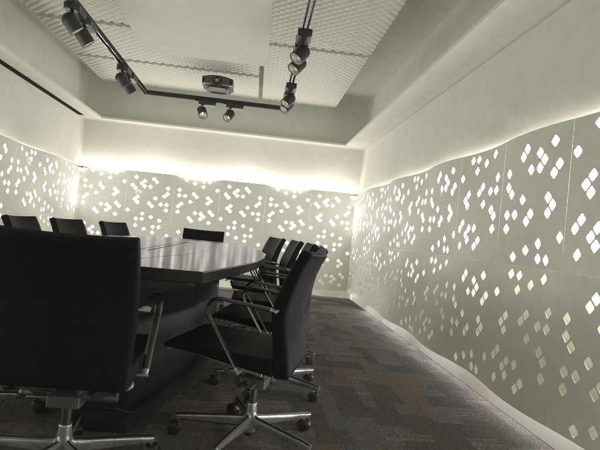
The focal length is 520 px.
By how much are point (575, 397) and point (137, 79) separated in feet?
13.8

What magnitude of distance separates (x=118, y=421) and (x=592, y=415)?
1762mm

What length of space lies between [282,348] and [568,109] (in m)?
1.70

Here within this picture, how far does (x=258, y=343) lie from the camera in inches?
77.7

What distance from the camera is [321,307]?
19.4ft

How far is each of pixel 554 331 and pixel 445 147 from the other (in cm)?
202

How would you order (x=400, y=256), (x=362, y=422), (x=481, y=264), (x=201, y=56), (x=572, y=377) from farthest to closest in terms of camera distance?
(x=400, y=256) > (x=201, y=56) > (x=481, y=264) > (x=362, y=422) > (x=572, y=377)

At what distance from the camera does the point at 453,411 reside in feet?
8.53

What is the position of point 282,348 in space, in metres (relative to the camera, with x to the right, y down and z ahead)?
(-0.06, 0.42, 1.77)

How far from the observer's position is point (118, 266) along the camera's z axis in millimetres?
1463

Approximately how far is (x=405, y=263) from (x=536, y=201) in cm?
199

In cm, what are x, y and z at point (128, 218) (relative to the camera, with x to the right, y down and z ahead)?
(-221, -8, 669)

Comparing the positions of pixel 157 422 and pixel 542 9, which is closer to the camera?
pixel 157 422

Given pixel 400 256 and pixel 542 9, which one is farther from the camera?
pixel 400 256

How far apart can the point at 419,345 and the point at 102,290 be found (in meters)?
3.07

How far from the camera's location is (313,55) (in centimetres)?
492

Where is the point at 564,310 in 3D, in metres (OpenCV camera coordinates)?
(1.08, 0.35, 2.13)

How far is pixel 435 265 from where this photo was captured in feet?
12.2

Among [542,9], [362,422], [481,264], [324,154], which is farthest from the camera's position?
[324,154]

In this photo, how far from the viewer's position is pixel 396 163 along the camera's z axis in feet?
17.3

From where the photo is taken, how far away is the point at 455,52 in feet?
10.5

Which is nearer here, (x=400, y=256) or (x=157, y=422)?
(x=157, y=422)

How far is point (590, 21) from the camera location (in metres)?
2.27
